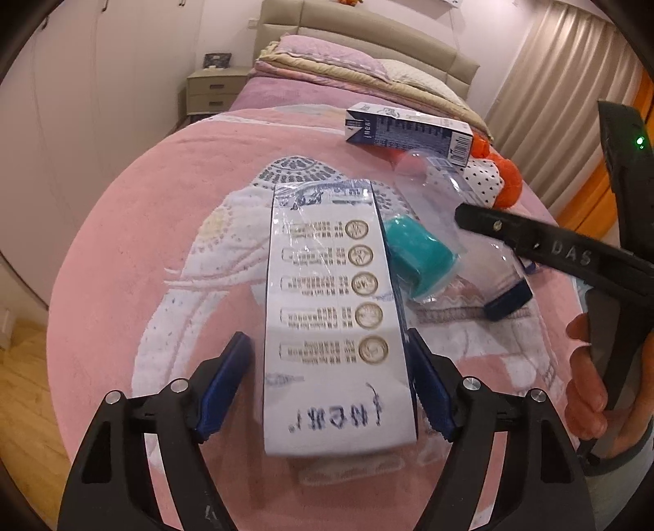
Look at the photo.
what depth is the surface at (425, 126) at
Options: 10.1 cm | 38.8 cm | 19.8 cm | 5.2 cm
19.8 cm
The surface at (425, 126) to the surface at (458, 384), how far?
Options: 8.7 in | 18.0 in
8.7 in
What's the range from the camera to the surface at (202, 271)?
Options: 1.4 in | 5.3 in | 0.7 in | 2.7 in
5.3 in
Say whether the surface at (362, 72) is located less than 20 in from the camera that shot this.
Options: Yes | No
No
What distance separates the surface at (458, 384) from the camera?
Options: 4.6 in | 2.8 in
2.8 in
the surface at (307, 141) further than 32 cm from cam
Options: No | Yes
No
